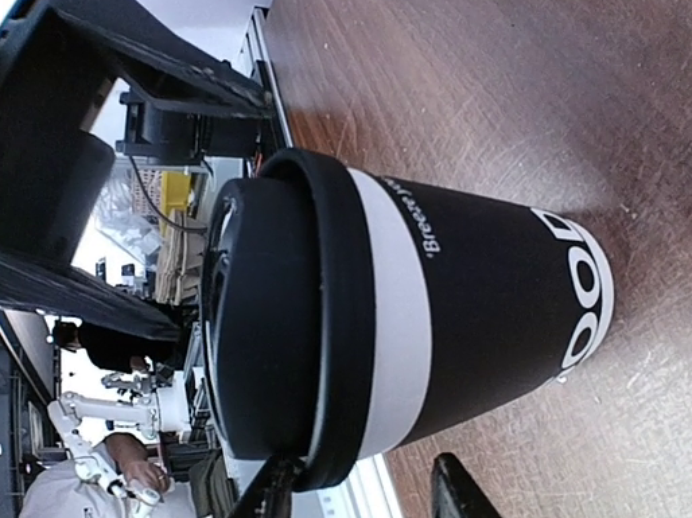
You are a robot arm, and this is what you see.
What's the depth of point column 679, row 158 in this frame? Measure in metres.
I'd estimate 0.116 meters.
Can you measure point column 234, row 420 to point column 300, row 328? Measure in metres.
0.023 meters
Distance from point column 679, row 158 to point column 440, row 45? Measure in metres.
About 0.146 meters.
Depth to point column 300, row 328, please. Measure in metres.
The depth is 0.081 meters.
